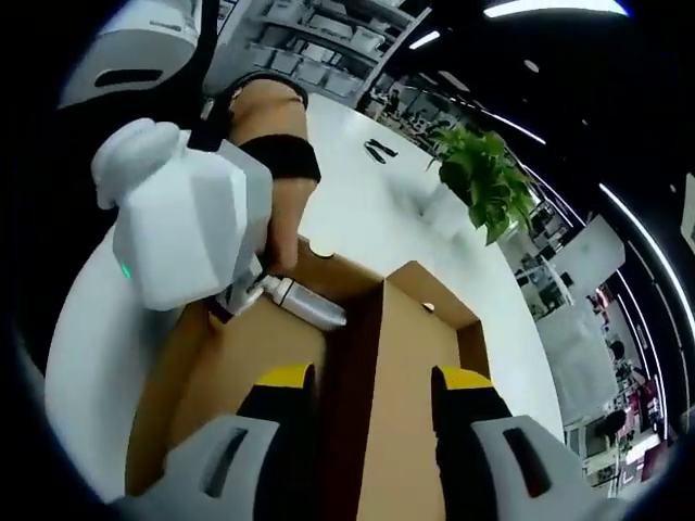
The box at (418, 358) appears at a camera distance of 9 inches.
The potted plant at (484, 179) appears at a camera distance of 19 inches.
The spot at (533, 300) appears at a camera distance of 124 inches.
